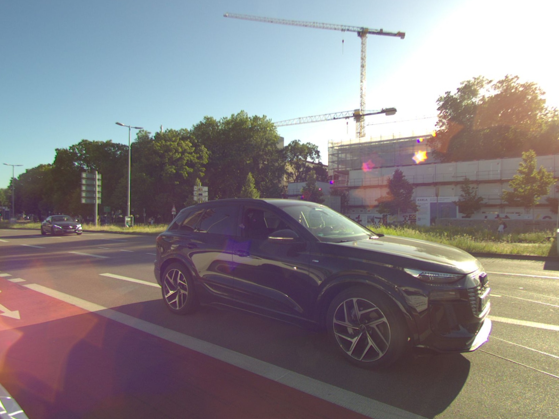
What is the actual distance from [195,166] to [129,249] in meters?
52.2

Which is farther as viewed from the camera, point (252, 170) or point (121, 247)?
point (252, 170)

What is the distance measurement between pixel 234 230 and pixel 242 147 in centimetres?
7586

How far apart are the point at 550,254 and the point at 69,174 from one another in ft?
288

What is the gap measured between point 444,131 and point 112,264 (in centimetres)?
6171

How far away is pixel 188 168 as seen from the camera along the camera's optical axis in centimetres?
6826

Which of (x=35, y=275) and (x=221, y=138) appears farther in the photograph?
(x=221, y=138)

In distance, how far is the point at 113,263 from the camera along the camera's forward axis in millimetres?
10615

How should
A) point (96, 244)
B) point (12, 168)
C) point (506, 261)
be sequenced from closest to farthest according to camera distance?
point (506, 261)
point (96, 244)
point (12, 168)

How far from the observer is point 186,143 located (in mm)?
64505

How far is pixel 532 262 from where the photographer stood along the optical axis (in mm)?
9447

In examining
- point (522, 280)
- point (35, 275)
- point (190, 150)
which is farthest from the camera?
point (190, 150)

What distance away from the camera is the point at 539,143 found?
47.0 metres

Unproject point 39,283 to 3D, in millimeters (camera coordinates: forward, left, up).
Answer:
(7520, 5293, -1592)

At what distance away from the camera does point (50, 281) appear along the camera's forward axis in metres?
7.80

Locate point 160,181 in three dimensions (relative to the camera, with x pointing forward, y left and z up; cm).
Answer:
(6462, 2228, 511)

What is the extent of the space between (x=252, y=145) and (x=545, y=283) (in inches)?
2913

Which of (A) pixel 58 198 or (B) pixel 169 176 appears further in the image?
(A) pixel 58 198

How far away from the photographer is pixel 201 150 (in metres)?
67.2

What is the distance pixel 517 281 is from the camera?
7089mm

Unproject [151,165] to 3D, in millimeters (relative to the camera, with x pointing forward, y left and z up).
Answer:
(62213, 23134, 7781)

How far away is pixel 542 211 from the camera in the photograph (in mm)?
40774

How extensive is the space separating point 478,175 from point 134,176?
173ft
